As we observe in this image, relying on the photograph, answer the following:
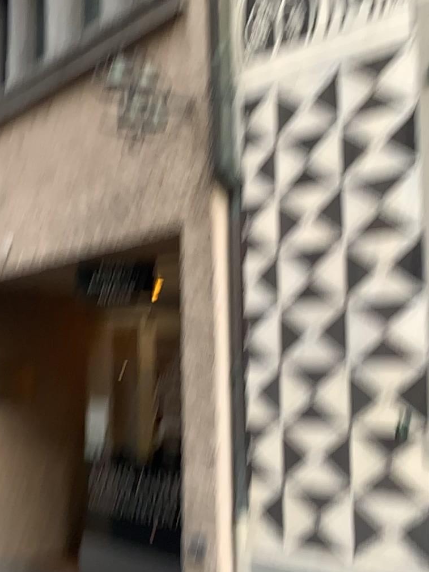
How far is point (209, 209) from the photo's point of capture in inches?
179

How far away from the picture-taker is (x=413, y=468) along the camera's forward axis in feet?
11.8

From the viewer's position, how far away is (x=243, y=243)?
14.4ft

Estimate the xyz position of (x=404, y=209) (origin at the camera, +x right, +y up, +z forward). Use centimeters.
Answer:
(78, 31, 371)

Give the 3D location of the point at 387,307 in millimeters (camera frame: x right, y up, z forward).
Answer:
(714, -87, 3758)

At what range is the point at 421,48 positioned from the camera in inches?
145

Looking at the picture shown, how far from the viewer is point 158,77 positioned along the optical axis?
16.1ft

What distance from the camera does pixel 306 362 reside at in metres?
4.06

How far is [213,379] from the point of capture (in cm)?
450

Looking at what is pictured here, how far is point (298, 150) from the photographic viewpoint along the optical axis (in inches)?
163

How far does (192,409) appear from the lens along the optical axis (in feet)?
15.3

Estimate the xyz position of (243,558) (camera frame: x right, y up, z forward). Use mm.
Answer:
(134, -1260, 4316)
